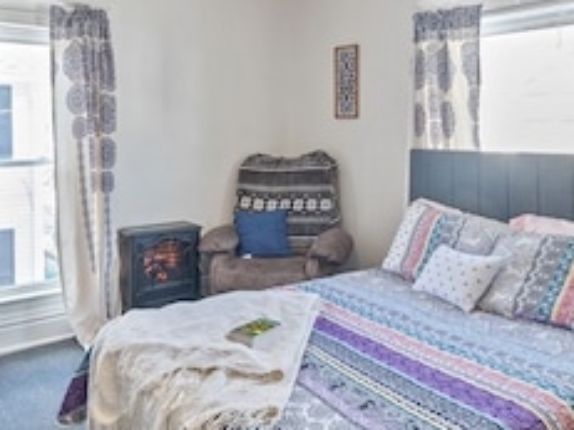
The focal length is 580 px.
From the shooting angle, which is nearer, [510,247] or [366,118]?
[510,247]

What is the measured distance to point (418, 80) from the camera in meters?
3.63

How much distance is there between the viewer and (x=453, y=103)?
3.49 m

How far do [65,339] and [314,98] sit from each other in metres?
2.48

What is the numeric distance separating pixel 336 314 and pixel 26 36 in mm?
2548

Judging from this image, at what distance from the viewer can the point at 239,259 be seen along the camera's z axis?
397 centimetres

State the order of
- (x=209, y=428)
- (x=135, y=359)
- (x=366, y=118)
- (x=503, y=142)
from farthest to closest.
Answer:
1. (x=366, y=118)
2. (x=503, y=142)
3. (x=135, y=359)
4. (x=209, y=428)

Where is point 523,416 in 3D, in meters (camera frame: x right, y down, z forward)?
(0.67, 0.55, 1.78)

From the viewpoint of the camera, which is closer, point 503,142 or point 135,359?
point 135,359

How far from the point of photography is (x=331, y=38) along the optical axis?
4.30m

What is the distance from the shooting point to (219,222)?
14.9ft

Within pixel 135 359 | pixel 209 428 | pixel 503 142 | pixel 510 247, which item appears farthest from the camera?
pixel 503 142

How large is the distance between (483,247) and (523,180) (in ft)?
1.67

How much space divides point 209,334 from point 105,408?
434 millimetres

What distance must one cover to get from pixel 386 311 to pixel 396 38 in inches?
80.2

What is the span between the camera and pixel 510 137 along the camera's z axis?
10.9 feet

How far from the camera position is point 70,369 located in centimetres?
345

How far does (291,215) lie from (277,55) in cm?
137

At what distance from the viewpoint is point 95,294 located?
3779 millimetres

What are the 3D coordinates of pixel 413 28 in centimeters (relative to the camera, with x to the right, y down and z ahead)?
(80, -122, 365)

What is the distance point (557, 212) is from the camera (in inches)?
120

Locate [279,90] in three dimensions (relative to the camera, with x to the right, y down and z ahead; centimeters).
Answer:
(-7, -106, 474)

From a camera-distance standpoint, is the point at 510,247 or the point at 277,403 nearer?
the point at 277,403
